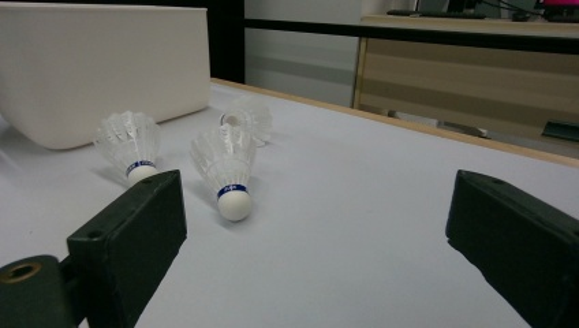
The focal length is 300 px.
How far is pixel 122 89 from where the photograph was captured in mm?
358

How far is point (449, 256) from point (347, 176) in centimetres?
12.2

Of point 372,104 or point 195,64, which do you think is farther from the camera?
point 372,104

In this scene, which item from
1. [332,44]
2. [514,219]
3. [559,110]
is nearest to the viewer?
[514,219]

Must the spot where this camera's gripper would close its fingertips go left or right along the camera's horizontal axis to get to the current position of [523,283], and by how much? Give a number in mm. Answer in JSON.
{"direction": "right", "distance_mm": 48}

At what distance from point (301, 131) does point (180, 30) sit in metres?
0.209

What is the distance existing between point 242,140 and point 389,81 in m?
1.348

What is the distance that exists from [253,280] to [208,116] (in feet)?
1.049

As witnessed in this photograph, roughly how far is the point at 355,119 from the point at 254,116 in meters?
0.180

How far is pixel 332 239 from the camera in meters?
0.221

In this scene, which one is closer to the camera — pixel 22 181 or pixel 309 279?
pixel 309 279

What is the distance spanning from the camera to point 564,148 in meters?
1.145

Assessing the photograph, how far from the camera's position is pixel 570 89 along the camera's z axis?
42.21 inches

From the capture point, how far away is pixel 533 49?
0.832m

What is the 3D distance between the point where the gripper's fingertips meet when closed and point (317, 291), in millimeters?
99

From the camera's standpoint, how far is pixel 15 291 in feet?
0.165

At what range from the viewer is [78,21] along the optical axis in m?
0.298

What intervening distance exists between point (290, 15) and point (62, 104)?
147.3 centimetres

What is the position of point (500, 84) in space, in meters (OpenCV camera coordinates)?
(0.853, -0.320, 1.186)

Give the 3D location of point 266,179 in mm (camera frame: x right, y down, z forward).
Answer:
(-22, 16, 296)

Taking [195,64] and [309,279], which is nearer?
[309,279]

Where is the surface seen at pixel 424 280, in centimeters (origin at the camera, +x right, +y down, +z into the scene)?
(8.6, 7.5, 18.9)

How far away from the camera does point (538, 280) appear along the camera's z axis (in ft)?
0.221

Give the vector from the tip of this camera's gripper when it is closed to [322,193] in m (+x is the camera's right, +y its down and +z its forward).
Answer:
(0.023, 0.021, 0.164)

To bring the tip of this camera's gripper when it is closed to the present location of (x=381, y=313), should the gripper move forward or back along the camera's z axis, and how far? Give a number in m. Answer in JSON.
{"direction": "forward", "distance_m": 0.055}

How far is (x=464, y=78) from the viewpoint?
4.115 ft

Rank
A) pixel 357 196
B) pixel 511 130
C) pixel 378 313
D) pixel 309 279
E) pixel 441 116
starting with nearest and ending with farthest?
pixel 378 313 < pixel 309 279 < pixel 357 196 < pixel 511 130 < pixel 441 116
